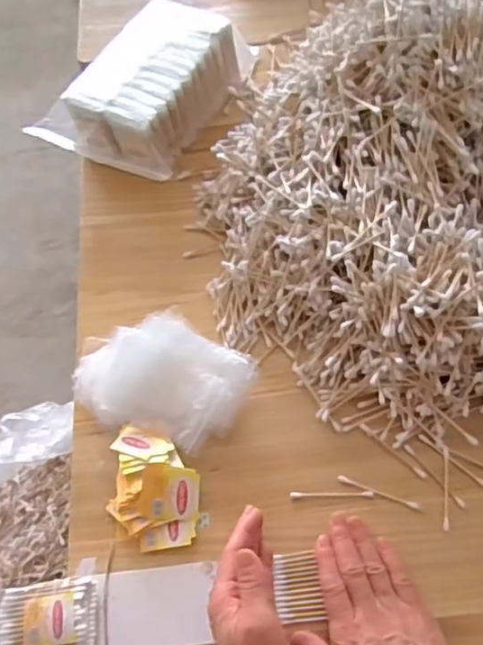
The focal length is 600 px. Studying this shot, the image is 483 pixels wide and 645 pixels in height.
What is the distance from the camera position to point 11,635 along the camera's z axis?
0.45 meters

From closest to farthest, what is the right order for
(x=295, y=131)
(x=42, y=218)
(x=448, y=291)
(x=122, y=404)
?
1. (x=448, y=291)
2. (x=122, y=404)
3. (x=295, y=131)
4. (x=42, y=218)

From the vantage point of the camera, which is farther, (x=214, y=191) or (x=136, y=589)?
(x=214, y=191)

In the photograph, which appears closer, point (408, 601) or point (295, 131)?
point (408, 601)

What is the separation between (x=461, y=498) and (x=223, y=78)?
0.53m

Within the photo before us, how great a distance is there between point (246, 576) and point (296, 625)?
7.4cm

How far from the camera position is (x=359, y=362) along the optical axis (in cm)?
52.6

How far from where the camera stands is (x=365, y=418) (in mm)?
513

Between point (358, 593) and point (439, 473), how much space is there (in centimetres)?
12.0

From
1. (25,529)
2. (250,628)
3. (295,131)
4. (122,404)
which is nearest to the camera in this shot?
(250,628)

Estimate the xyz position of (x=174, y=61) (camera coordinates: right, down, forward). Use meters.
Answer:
(-0.069, -0.270, 0.672)

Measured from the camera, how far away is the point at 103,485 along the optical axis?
51.9 cm

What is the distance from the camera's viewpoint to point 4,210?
1.35 m

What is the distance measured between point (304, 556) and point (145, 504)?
135mm

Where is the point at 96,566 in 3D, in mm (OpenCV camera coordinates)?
(-118, 201, 479)

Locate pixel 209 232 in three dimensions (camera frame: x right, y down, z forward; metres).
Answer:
(-0.032, -0.089, 0.638)

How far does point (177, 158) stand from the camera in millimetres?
696

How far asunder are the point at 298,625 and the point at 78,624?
0.553 feet

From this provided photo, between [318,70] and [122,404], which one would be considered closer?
[122,404]

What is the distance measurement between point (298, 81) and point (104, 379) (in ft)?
1.13

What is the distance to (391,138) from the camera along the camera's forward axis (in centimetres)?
55.9

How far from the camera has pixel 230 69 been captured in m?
0.73

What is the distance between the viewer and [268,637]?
37.5 centimetres
